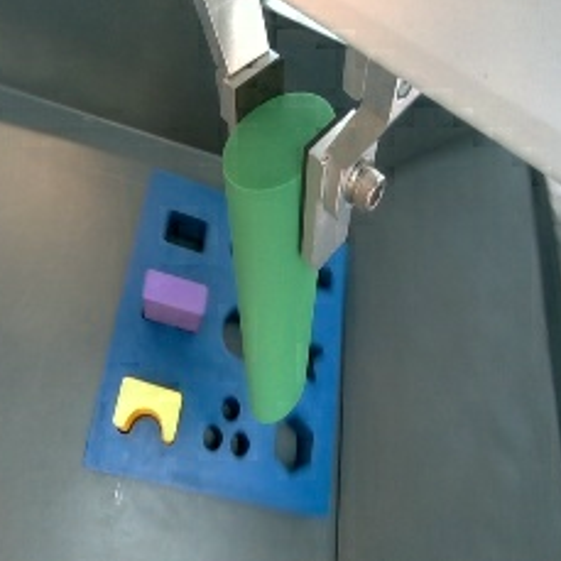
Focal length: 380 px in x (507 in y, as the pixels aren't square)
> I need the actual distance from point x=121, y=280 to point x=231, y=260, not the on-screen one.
4.9 inches
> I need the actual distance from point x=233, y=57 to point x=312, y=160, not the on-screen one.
1.7 inches
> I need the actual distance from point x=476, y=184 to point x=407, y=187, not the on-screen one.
3.1 inches
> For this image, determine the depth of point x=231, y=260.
16.0 inches
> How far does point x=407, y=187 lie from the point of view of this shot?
19.1 inches
